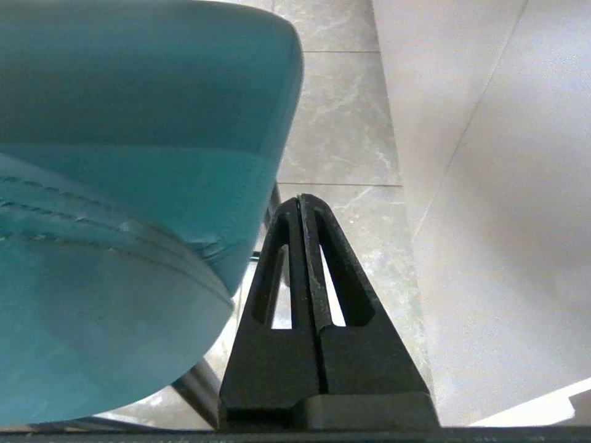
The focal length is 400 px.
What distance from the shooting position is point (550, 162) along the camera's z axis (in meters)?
0.335

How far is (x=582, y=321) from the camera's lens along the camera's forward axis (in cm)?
30.0

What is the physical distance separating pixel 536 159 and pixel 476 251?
0.162 m

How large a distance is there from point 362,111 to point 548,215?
0.919 meters

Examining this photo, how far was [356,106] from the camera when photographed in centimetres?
120.8

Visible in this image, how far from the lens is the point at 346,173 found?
1.057 m

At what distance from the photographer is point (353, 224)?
37.98 inches

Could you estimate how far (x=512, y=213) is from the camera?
0.396 metres

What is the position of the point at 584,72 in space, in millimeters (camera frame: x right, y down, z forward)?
(205, -106, 295)

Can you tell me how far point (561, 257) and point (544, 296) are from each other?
1.74 inches

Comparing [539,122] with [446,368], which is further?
[446,368]

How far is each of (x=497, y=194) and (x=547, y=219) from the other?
0.090 m

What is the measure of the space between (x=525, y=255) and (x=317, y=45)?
120.8 centimetres

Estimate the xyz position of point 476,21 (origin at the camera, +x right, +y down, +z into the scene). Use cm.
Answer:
(20.9, -23.1, 47.0)

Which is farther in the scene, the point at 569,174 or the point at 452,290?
the point at 452,290

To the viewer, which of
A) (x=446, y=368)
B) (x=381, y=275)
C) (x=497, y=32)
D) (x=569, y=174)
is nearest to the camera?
(x=569, y=174)

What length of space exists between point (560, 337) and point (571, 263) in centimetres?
6.4

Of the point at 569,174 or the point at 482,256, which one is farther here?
the point at 482,256

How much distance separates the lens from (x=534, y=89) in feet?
1.170

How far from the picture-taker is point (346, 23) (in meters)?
1.467

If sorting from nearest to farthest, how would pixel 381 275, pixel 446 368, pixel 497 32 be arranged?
pixel 497 32
pixel 446 368
pixel 381 275

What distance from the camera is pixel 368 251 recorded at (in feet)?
3.041

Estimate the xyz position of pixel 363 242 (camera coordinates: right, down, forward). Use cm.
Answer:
(15.8, 4.9, 94.0)
